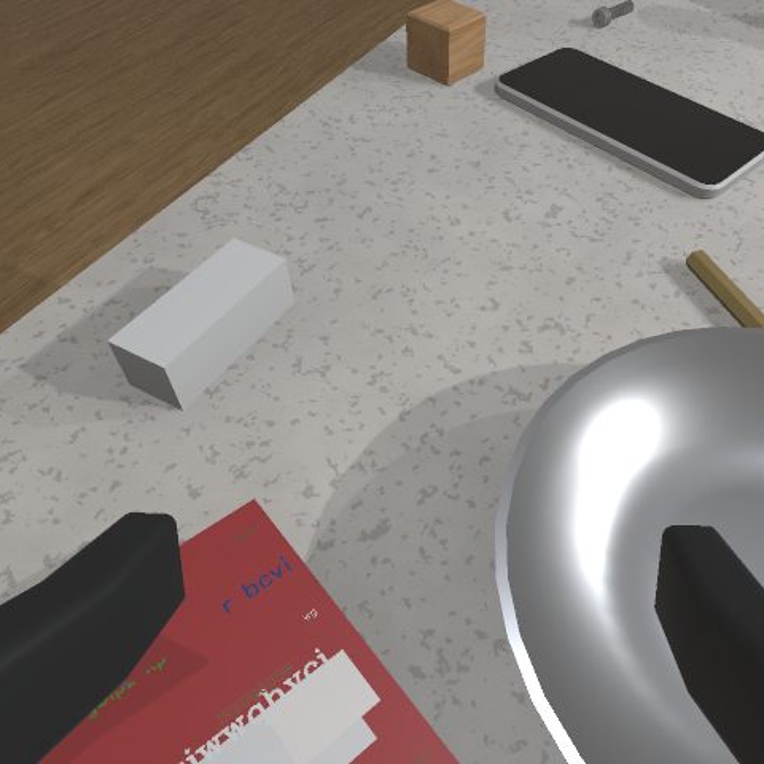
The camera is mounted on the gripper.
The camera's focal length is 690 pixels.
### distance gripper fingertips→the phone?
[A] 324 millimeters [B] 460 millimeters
[A]

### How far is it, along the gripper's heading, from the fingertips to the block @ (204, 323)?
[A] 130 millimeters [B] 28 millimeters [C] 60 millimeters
[A]

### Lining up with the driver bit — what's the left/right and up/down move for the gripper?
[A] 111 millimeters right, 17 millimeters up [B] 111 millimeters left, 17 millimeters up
[A]

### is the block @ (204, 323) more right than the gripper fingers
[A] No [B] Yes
[A]

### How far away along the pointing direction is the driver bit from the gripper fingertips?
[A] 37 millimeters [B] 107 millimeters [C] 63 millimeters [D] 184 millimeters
[D]

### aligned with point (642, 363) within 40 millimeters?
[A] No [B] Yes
[A]

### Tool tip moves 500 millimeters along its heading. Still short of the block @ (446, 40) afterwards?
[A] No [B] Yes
[A]

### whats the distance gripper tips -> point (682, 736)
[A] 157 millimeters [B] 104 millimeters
[B]

